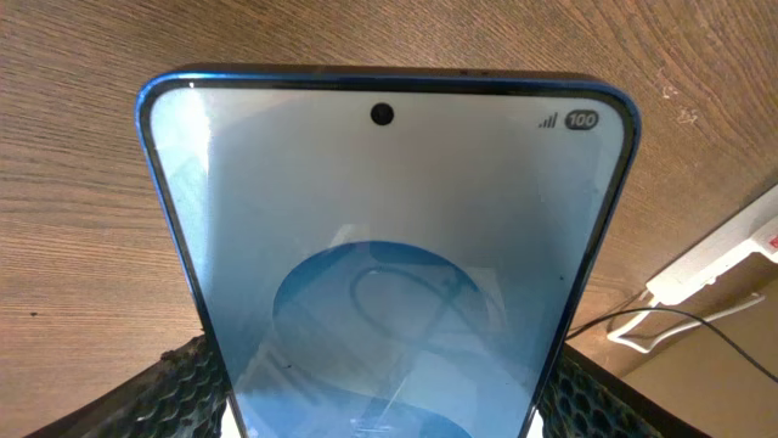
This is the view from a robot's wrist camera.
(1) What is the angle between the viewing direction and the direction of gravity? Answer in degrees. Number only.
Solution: 49
